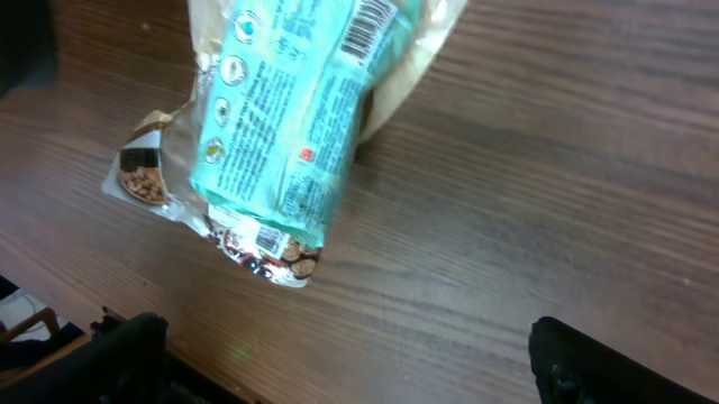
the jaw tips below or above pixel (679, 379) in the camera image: above
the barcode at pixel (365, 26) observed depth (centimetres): 15
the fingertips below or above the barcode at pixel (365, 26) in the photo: below
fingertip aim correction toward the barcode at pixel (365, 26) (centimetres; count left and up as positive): +0, +7
